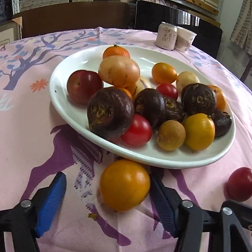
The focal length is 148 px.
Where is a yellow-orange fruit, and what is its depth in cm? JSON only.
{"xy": [124, 185], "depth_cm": 9.1}
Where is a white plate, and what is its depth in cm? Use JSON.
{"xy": [157, 159], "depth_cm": 9.7}
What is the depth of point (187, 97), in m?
0.14
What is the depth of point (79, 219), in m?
0.10
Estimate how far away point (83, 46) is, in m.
0.34
